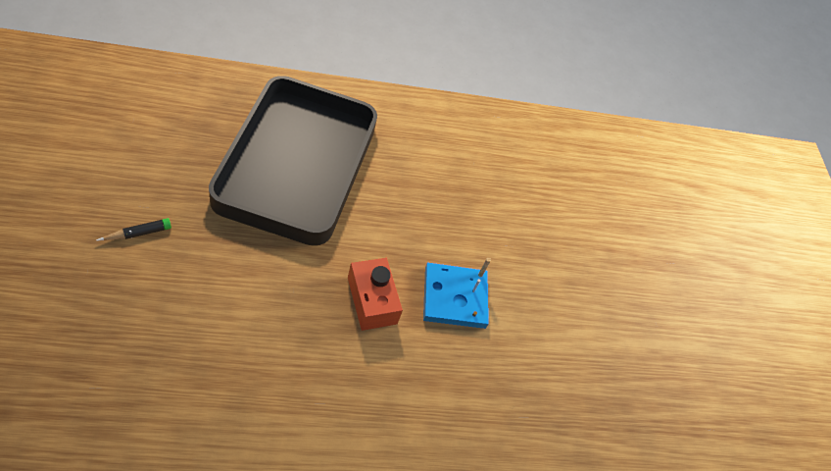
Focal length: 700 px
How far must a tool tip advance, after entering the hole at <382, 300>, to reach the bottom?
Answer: 4 millimeters
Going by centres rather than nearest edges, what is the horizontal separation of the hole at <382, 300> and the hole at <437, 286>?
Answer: 105 millimeters
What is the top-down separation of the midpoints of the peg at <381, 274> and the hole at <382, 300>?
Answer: 37 millimeters
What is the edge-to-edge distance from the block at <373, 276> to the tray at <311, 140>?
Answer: 72 millimeters
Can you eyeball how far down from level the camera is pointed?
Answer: 55 deg
